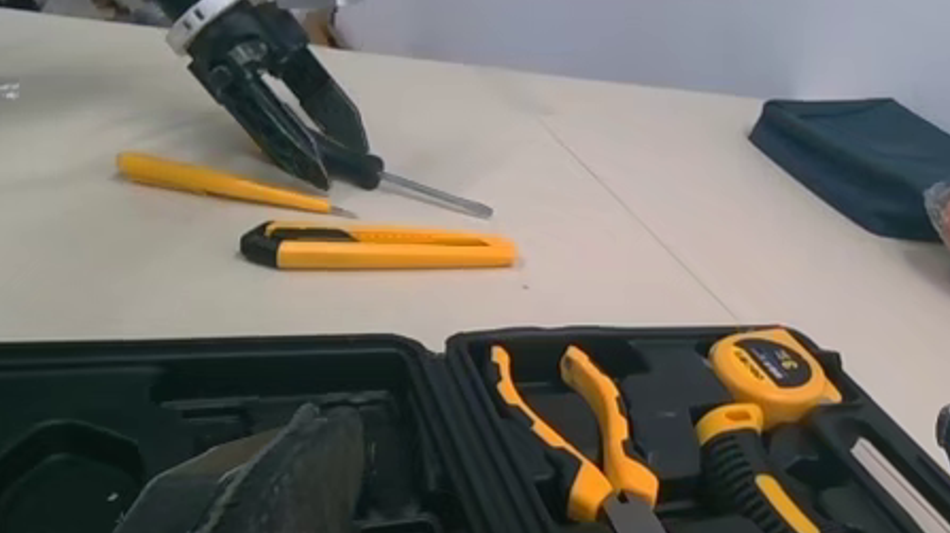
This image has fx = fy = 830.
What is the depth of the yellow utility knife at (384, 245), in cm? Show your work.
True size: about 14.2 cm
Endpoints: (241, 245), (513, 245)
Size in pixels = 513 - 241 = 272 px
Distance = focal length * true size / size in pixels = 830 * 14.2 / 272 = 43.3 cm
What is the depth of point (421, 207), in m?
0.496
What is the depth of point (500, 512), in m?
0.263
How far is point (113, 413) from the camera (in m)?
0.266
